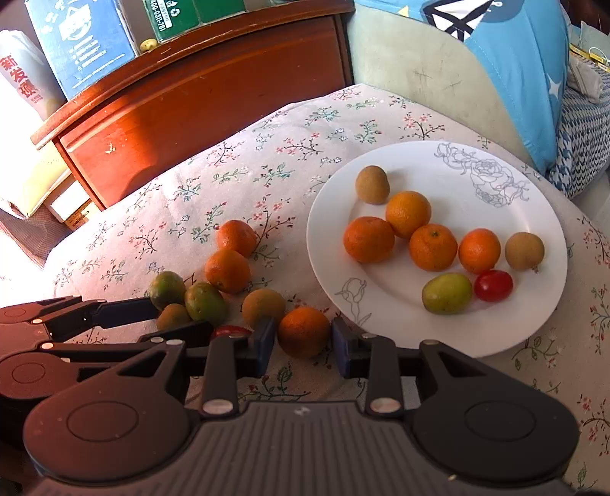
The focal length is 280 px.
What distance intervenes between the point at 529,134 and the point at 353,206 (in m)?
0.199

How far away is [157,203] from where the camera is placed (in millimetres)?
315

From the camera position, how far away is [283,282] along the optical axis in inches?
8.00

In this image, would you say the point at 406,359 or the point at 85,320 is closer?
the point at 406,359

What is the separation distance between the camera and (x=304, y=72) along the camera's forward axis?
1.177 feet

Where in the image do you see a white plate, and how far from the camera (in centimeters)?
[508, 213], 18.1 centimeters

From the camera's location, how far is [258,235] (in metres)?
0.241

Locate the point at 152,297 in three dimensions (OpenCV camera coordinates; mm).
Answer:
(-113, 31, 194)

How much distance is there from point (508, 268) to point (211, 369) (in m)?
0.184

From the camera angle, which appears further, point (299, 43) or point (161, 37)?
point (299, 43)

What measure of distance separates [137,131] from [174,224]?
0.538 ft

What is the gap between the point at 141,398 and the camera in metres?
0.053

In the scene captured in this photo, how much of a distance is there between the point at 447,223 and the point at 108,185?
42.6cm

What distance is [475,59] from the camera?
0.191 m

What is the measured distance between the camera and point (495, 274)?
14.1 centimetres

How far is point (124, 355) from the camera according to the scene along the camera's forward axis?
0.108m

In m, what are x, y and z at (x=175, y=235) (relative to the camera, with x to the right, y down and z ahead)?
(-0.126, -0.021, 0.267)

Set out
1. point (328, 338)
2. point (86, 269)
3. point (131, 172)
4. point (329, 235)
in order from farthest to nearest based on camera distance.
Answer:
point (131, 172) → point (86, 269) → point (329, 235) → point (328, 338)
